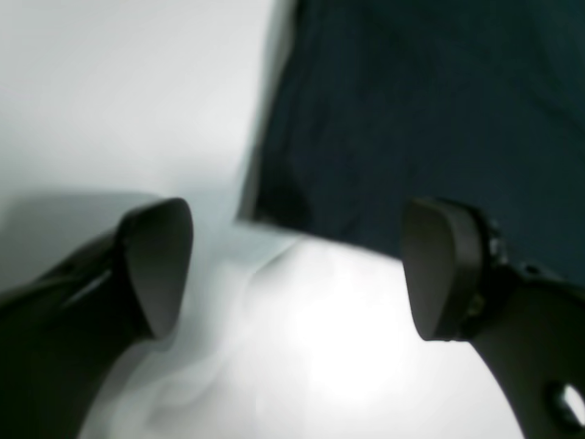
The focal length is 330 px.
Question: Along the viewing direction, how far away is point (225, 376)? Tell me briefly.
Answer: Roughly 13.4 centimetres.

Question: Depth reading at point (314, 421)? Tell me briefly.
Answer: About 14.8 centimetres.

Question: Measure point (142, 371) to point (198, 163), straight line. Tell me briefly.
Answer: Roughly 8.0 centimetres.

Question: What distance separates point (107, 137) from the camera? Tell me briefly.
Answer: That's 11.6 centimetres.

Question: Give an estimate of the distance between point (169, 152) and point (81, 57). Tell me briefly.
Answer: Looks like 4.1 centimetres.

Question: Distance of point (81, 57) from the lens? Tell me briefly.
Answer: 11.5 centimetres or so.

